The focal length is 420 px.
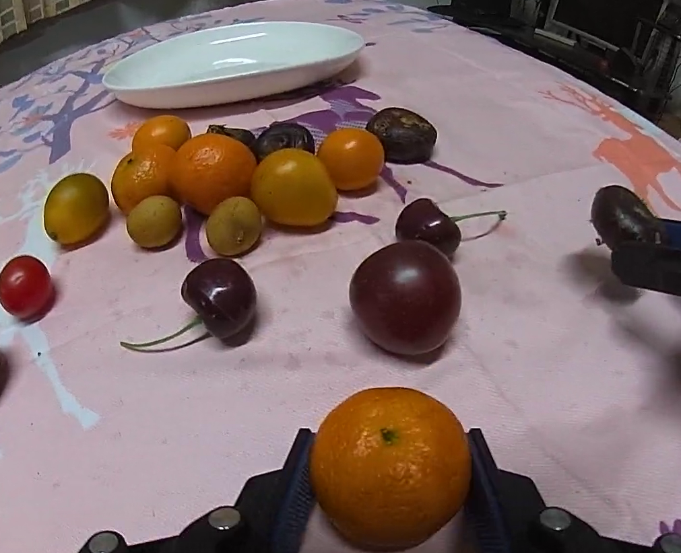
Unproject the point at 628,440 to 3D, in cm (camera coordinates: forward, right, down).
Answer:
(11.0, 9.9, 5.4)

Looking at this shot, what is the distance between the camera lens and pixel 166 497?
4.26 inches

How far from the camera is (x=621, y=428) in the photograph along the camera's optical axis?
114mm

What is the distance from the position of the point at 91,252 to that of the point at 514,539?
220 millimetres

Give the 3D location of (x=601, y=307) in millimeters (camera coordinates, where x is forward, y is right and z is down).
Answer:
(161, 117, 11)

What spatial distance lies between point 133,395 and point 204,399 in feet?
0.097

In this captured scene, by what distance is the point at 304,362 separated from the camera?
14.5 centimetres

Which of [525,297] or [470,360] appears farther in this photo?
[525,297]

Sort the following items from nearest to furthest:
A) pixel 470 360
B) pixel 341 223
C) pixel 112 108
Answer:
1. pixel 470 360
2. pixel 341 223
3. pixel 112 108

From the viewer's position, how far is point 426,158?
10.05 inches

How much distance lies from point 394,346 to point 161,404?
0.278 feet

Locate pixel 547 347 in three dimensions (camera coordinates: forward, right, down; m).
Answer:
(0.147, 0.081, 0.026)

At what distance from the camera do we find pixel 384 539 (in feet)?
0.283

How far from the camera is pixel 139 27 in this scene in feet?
3.044

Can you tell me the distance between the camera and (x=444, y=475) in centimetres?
8.7

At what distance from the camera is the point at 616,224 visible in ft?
0.466

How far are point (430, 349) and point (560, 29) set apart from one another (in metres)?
1.709

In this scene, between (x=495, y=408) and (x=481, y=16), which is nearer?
(x=495, y=408)

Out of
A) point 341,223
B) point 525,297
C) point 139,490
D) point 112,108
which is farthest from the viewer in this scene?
point 112,108

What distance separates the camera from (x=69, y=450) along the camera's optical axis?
0.385 feet

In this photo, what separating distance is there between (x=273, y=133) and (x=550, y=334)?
0.178 m

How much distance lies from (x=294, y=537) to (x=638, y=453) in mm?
115

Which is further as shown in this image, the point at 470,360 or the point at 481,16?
the point at 481,16
